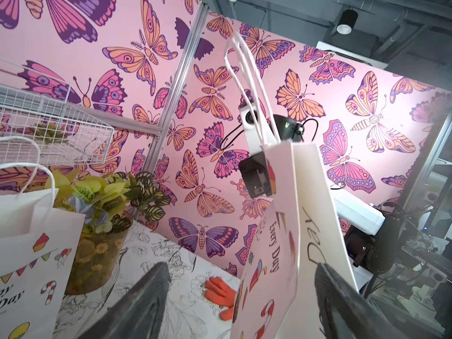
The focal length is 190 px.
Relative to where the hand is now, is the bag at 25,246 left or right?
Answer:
left
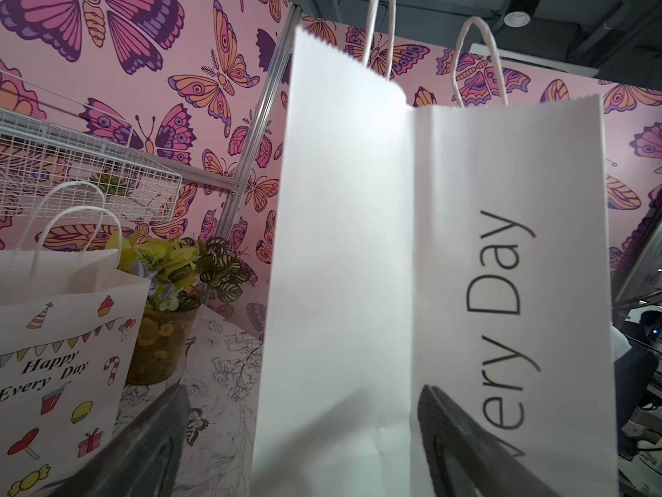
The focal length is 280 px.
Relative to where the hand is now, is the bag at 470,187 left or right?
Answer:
right
